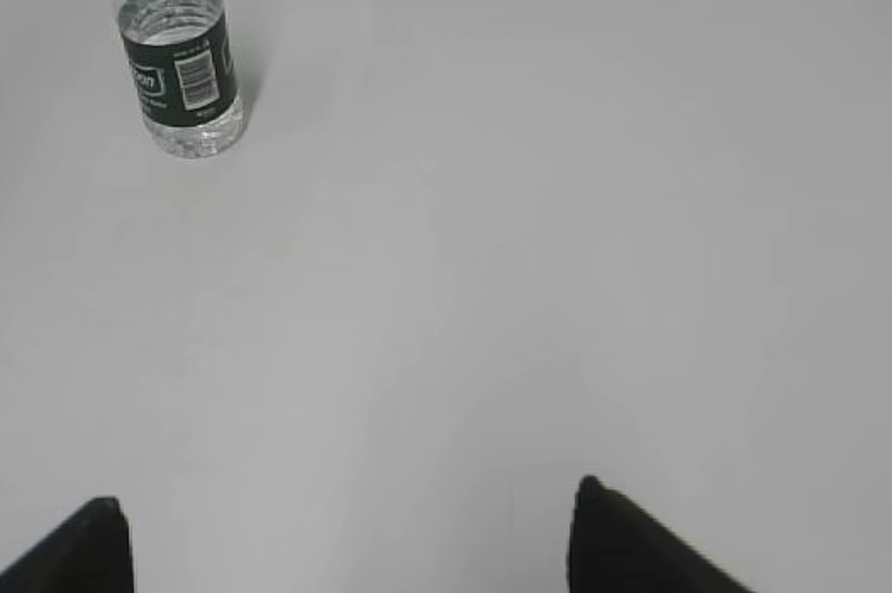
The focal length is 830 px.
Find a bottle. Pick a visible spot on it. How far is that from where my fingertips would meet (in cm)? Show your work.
Where the fingertips would meet: at (350, 540), depth: about 12.1 cm
Bottle: at (175, 36), depth: about 42.8 cm
Forward = object depth - fingertip depth = 42.8 - 12.1 = 30.7 cm
Right of the fingertips: about -9.2 cm
Down from the fingertips: about -19.4 cm
Total distance = sqrt(forward^2 + right^2 + down^2) = sqrt(30.7^2 + (-9.2)^2 + (-19.4)^2) = 37.5 cm
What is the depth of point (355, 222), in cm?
45.4
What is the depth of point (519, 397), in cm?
38.5
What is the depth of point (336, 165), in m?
0.481
